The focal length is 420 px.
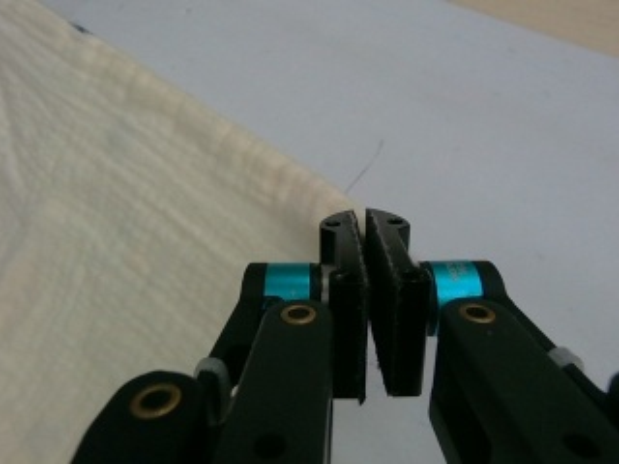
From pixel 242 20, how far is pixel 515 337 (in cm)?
28.2

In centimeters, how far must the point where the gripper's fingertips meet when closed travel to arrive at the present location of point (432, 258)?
7.5

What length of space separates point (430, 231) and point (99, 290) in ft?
0.502

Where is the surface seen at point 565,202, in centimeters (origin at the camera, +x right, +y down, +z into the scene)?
(11.0, -1.3, 17.8)

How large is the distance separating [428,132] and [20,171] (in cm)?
23.2

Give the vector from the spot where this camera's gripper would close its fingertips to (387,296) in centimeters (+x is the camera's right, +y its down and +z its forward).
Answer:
(0.5, 0.6, -3.0)

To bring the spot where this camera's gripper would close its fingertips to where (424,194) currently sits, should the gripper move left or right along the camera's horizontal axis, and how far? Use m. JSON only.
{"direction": "right", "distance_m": 0.042}

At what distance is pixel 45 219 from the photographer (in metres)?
0.224

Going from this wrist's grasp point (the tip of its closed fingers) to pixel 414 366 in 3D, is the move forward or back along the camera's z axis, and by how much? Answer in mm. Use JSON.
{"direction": "back", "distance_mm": 32}

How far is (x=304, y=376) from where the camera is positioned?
0.185ft

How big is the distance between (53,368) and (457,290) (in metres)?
0.178

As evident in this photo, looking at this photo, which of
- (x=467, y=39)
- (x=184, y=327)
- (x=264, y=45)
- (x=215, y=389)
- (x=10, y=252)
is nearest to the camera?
(x=215, y=389)

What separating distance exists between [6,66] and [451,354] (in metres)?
0.365

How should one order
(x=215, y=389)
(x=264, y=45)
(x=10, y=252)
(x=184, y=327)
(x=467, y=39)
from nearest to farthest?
1. (x=215, y=389)
2. (x=184, y=327)
3. (x=10, y=252)
4. (x=467, y=39)
5. (x=264, y=45)

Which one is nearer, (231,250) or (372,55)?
(231,250)

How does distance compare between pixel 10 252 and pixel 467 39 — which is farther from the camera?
pixel 467 39

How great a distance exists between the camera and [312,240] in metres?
0.180

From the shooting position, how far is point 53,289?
20.1 centimetres

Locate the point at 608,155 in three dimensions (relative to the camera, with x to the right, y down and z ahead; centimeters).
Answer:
(13.4, -3.4, 18.5)

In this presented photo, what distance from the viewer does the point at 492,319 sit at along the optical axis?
0.221 feet

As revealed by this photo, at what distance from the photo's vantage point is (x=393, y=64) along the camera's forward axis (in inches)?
9.32

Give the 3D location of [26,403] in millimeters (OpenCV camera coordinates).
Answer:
(-117, 71, 175)

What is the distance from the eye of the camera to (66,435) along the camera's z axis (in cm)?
16.5

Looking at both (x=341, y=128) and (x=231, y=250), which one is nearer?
(x=231, y=250)

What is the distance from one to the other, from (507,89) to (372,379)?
0.161 meters

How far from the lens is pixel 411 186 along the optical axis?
195mm

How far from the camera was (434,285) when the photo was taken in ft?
0.264
